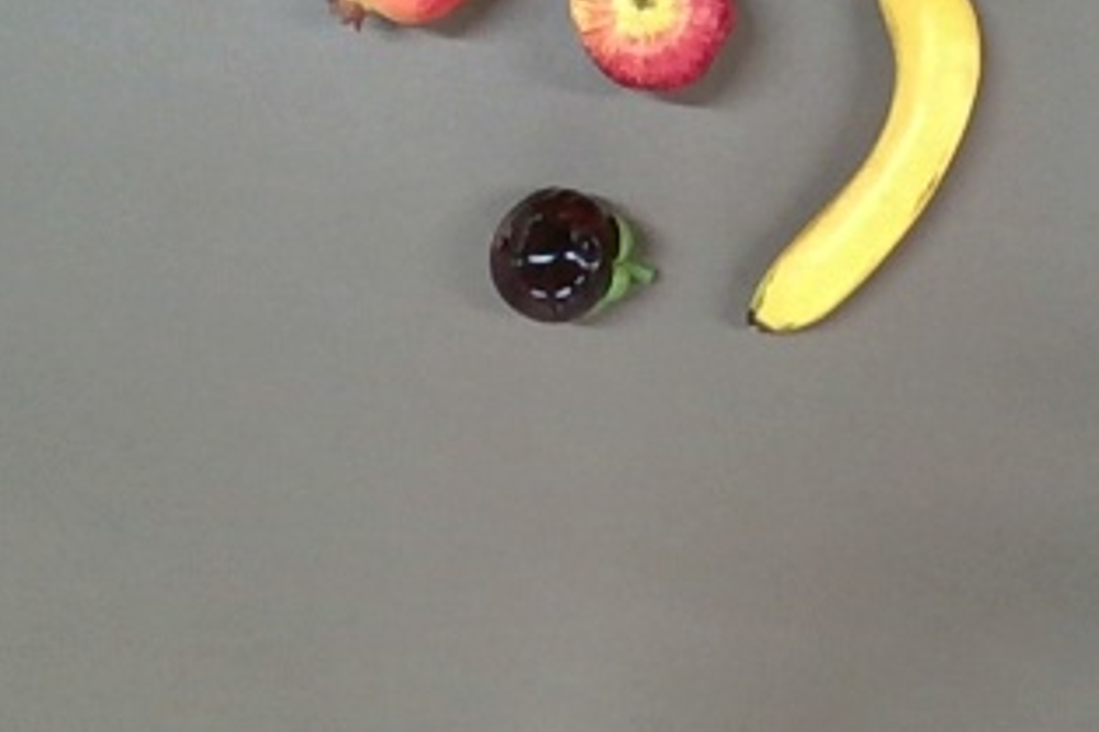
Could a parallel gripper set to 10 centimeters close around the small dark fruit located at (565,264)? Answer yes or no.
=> Yes
